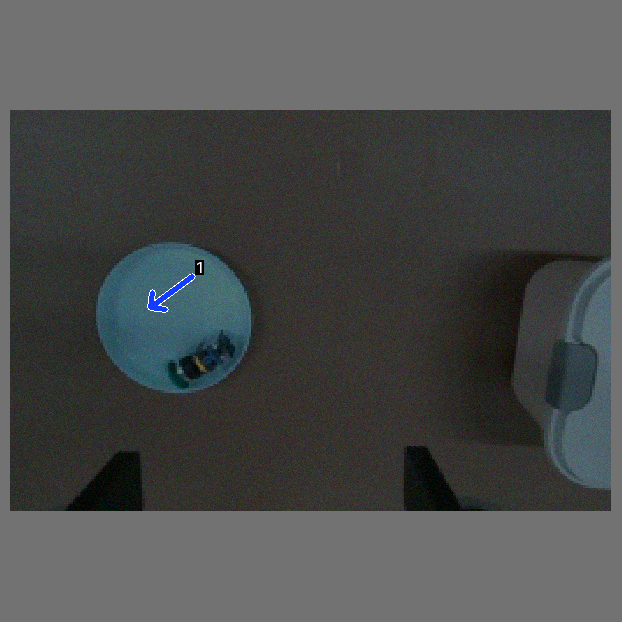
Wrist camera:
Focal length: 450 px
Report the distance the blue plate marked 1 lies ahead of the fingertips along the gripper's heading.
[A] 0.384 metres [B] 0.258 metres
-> A
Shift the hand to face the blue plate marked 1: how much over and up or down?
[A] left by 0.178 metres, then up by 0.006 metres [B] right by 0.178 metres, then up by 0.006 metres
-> A
